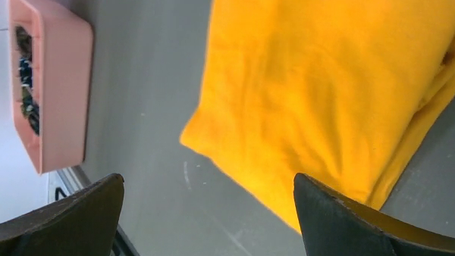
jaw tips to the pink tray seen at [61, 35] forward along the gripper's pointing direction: 34.2 centimetres
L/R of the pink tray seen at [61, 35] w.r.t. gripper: left
